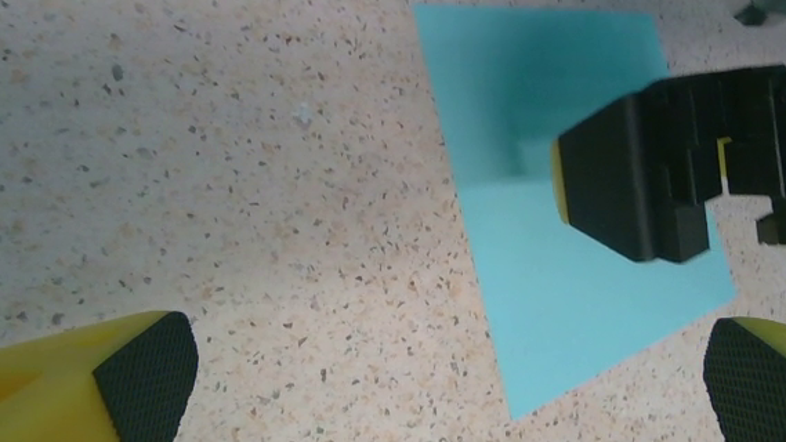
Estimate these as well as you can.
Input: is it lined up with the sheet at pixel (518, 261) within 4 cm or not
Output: No
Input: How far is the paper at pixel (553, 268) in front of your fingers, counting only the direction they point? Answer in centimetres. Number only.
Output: 13.7
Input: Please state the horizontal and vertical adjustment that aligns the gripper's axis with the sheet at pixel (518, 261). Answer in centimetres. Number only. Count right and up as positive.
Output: [+3.2, -8.9]
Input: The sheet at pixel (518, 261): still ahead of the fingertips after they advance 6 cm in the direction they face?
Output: Yes
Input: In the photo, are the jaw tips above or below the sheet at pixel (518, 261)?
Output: Below
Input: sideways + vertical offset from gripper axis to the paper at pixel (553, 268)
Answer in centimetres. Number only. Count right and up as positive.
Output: [+5.0, -9.9]
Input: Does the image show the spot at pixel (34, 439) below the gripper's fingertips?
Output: Yes
